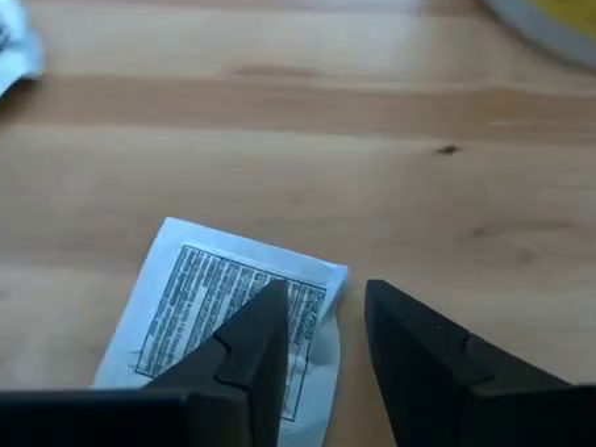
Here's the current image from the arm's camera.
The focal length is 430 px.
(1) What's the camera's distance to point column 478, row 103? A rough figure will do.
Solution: 5 inches.
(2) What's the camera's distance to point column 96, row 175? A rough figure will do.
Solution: 5 inches.
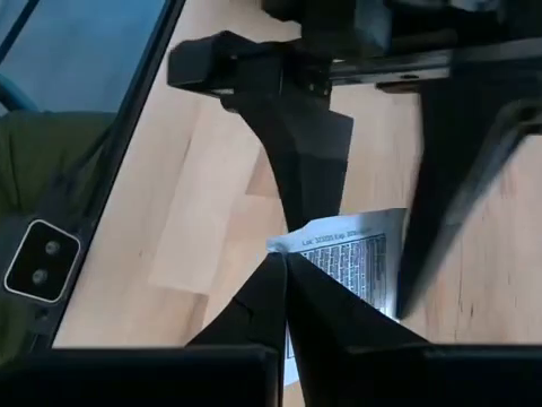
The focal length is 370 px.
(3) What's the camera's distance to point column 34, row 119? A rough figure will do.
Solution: 22 inches.
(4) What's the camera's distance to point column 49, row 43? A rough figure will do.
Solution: 65 inches.
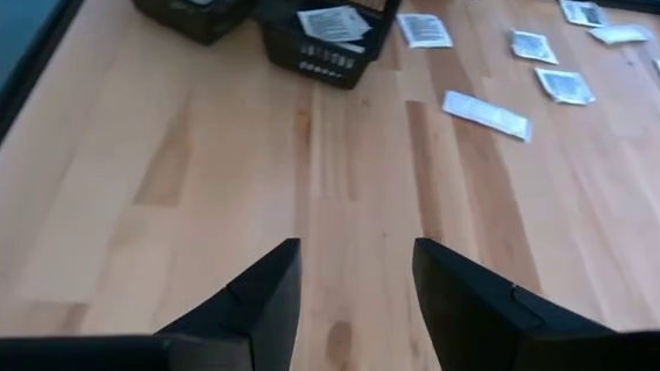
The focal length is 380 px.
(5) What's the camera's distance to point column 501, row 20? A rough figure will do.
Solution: 18 inches.
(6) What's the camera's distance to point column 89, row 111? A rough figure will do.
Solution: 12 inches.
